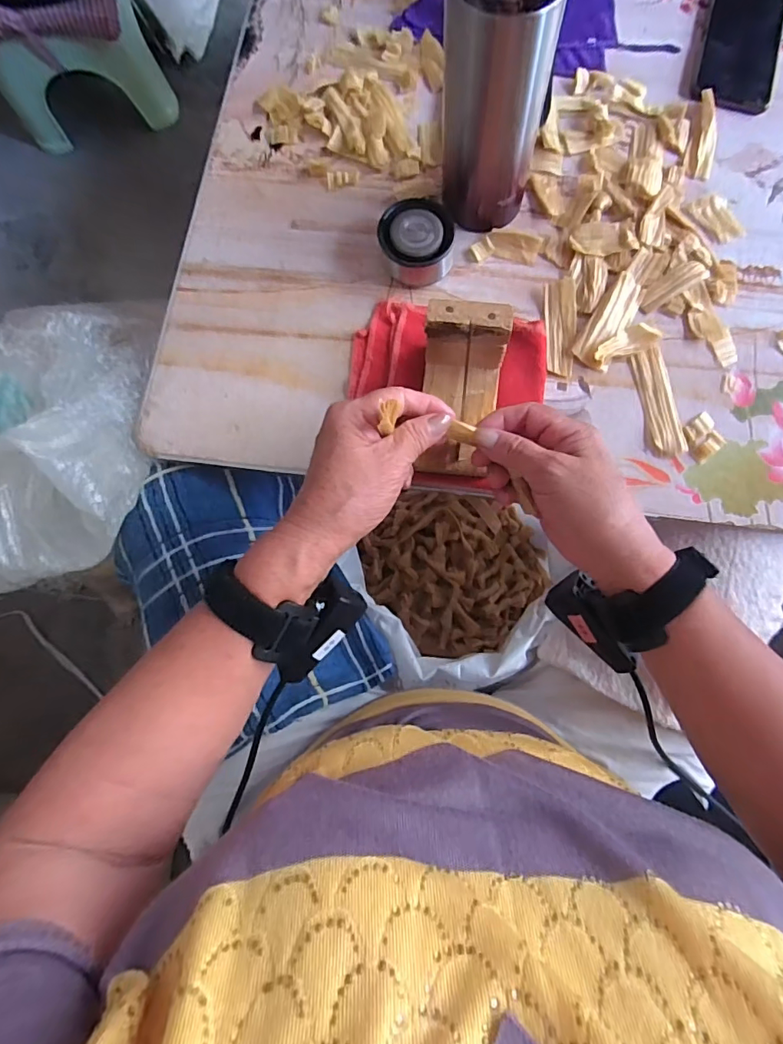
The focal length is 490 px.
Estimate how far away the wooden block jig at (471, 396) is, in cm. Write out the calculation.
Endpoints: (474, 301), (454, 476)
Real size ≈ 13.0 cm
Size in pixels = sqrt((474 - 454)^2 + (476 - 301)^2) = 176 px
Distance = focal length * real size / size in pixels = 490 * 13.0 / 176 = 36.2 cm
